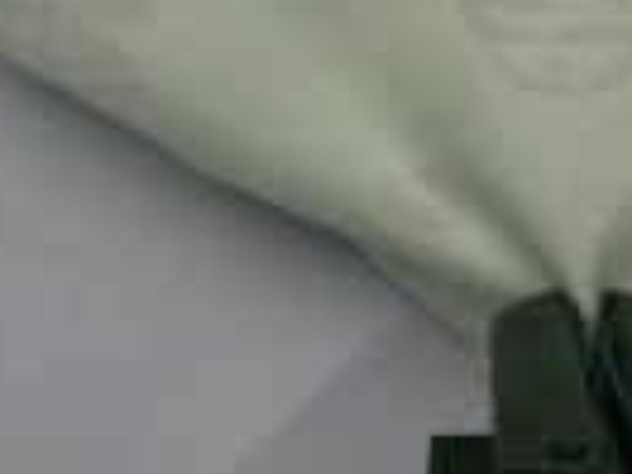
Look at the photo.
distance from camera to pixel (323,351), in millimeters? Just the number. 119
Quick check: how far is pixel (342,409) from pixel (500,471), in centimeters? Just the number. 4.6
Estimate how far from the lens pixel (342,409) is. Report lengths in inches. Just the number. 4.5
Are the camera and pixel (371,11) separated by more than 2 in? yes
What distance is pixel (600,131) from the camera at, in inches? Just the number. 3.7
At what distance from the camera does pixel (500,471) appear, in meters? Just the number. 0.071
